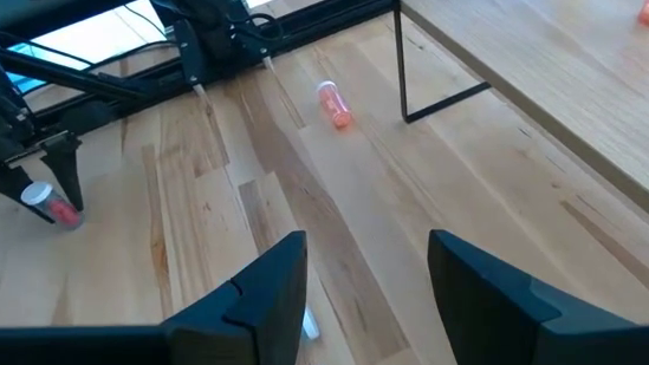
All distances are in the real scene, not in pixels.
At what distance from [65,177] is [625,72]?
492 millimetres

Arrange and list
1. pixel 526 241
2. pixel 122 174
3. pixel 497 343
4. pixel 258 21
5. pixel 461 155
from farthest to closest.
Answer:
pixel 258 21, pixel 122 174, pixel 461 155, pixel 526 241, pixel 497 343

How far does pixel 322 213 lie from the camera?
1.254ft

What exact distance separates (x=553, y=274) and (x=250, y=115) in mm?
383

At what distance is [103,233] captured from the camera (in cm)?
42.5

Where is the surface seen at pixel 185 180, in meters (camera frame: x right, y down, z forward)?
(-0.162, -0.003, 0.451)

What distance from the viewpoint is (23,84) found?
641mm

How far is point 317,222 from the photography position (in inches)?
14.81

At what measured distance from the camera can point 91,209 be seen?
0.452 m

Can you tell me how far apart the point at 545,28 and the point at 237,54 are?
16.38 inches

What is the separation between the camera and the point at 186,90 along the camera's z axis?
0.562 meters

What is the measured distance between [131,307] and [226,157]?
7.41 inches

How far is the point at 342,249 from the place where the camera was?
0.352m

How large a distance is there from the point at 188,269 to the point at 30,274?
7.16 inches

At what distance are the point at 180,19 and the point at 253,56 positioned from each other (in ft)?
0.383

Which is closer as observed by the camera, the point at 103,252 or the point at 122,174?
the point at 103,252

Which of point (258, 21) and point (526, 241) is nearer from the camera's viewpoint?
point (526, 241)

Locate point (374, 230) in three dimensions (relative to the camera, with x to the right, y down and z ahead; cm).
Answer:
(4.7, 4.5, 35.8)

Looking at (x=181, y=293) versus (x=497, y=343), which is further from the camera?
(x=181, y=293)

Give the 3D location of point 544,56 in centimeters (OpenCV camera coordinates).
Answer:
(14.4, -8.3, 24.3)

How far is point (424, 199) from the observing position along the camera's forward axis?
1.205 ft

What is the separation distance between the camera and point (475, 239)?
33.2 cm

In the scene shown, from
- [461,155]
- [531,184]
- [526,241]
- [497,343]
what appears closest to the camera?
[497,343]
